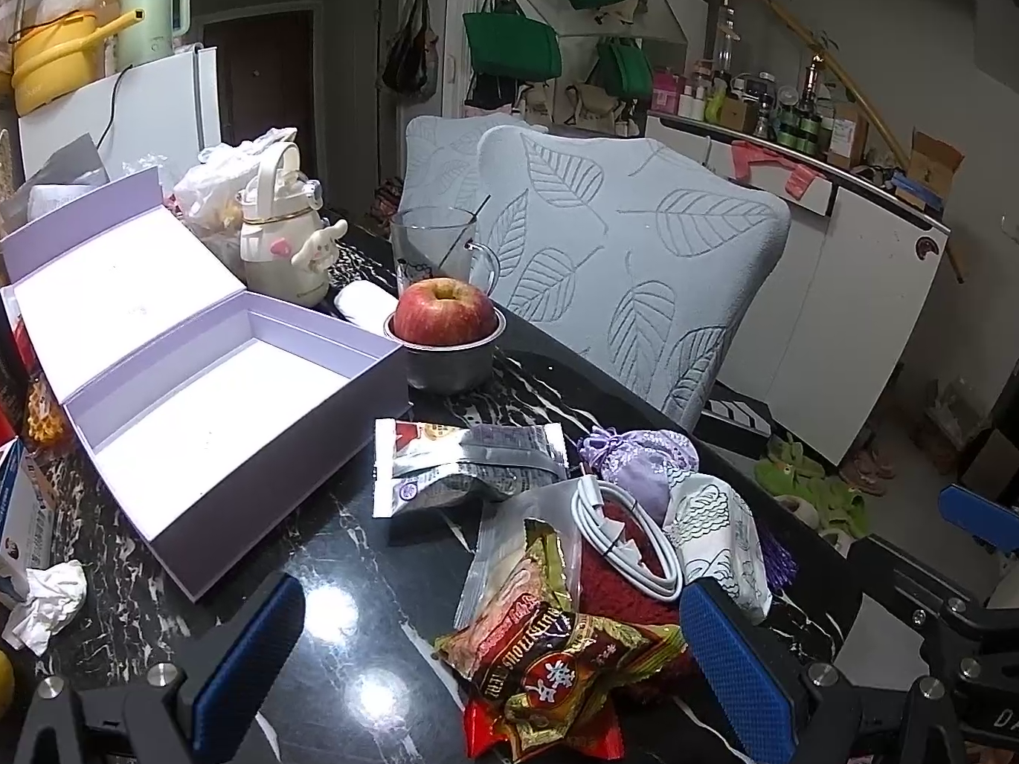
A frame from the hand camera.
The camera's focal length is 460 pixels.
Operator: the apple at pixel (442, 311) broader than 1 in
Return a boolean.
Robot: True
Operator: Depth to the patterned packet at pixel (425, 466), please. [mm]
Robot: Close to 269 mm.
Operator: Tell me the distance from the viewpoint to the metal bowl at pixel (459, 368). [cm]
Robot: That's 34.4 cm.
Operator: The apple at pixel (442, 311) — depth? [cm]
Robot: The depth is 32.2 cm.
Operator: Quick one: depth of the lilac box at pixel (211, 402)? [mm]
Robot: It's 352 mm away.
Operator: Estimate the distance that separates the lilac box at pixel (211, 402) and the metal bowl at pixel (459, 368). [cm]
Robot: 22.4 cm or so.
